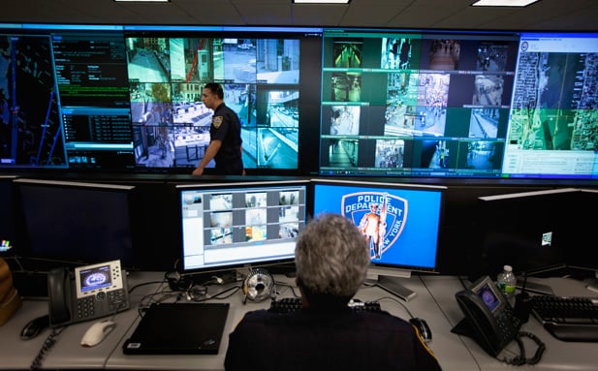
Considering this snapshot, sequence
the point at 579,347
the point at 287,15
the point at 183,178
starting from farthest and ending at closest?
the point at 287,15, the point at 183,178, the point at 579,347

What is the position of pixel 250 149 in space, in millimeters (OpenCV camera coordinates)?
(-570, -422, 4133)

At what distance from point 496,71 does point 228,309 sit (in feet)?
13.3

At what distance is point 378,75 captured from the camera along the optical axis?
397 cm

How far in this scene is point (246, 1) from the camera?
2.97m

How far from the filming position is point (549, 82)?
159 inches

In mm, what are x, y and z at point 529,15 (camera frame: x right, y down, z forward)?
(2153, -1592, 3281)

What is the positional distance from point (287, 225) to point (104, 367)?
836mm

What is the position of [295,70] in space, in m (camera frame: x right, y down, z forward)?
(-0.04, -1.30, 3.96)

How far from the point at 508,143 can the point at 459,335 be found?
3603 millimetres

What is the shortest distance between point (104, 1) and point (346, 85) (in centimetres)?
246

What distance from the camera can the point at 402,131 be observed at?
4113 millimetres

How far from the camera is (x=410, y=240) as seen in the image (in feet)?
5.08

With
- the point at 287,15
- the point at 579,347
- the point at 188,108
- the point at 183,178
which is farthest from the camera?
the point at 188,108

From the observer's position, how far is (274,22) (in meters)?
3.72

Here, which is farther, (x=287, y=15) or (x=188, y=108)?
(x=188, y=108)

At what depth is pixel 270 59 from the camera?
394 centimetres

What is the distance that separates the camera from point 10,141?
13.5 ft

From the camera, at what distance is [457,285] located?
166 cm

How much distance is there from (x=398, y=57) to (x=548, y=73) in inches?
67.9

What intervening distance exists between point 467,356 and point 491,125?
3.62 metres

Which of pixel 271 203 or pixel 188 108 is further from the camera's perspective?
pixel 188 108
